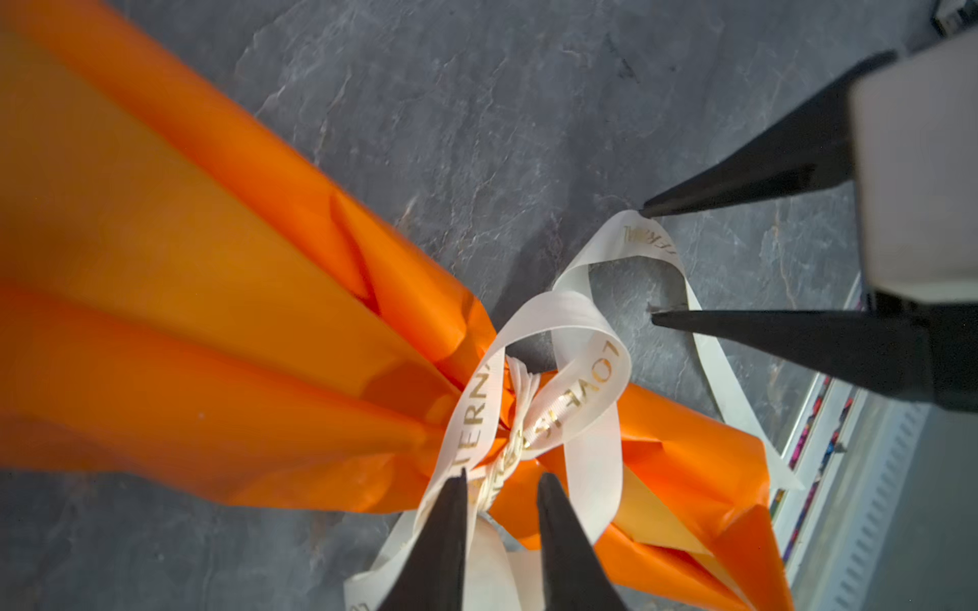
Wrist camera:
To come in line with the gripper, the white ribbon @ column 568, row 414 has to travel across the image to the left.
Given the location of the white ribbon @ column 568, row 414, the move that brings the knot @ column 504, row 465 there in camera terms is 26 mm right, 16 mm up and 7 mm forward.
